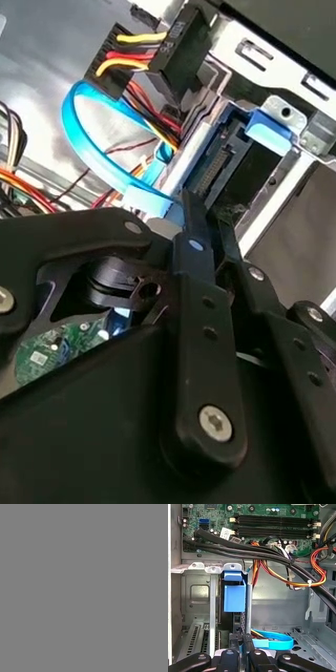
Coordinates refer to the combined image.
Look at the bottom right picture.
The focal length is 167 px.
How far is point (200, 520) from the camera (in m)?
0.28
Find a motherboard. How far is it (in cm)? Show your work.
Location: (222, 507)
Endpoints: (182, 511), (318, 513)
Apparent span = sqrt((318 - 182)^2 + (513 - 511)^2) = 136 px
Actual span ≈ 24.0 cm
Distance from the camera = focal length * actual span / apparent span = 167 * 24.0 / 136 = 29.5 cm
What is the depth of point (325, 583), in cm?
27.9
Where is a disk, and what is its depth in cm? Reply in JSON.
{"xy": [234, 596], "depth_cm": 16.2}
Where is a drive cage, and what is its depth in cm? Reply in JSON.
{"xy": [198, 596], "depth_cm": 31.4}
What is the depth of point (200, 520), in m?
0.28
